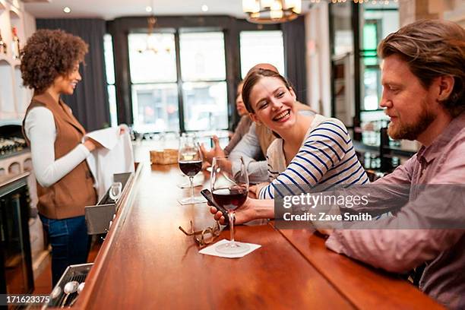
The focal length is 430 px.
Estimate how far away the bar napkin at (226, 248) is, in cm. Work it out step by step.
Opposite edges: (198, 252), (261, 246)
True size ≈ 13.9 cm
Apparent size = √((261 - 198)² + (252 - 246)²) = 63 px
Depth = focal length · true size / apparent size = 430 · 13.9 / 63 = 94.9 cm
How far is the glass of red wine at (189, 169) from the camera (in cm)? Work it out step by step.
Opposite edges: (188, 134), (192, 204)
True size ≈ 25.6 cm
Apparent size = √((192 - 188)² + (204 - 134)²) = 70 px
Depth = focal length · true size / apparent size = 430 · 25.6 / 70 = 157.3 cm
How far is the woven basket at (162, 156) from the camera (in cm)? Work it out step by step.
Opposite edges: (149, 158), (178, 155)
True size ≈ 17.7 cm
Apparent size = √((178 - 149)² + (158 - 155)²) = 29 px
Depth = focal length · true size / apparent size = 430 · 17.7 / 29 = 262.4 cm
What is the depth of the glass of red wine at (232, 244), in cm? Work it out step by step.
Opposite edges: (219, 158), (223, 256)
True size ≈ 22.7 cm
Apparent size = √((223 - 219)² + (256 - 158)²) = 98 px
Depth = focal length · true size / apparent size = 430 · 22.7 / 98 = 99.6 cm
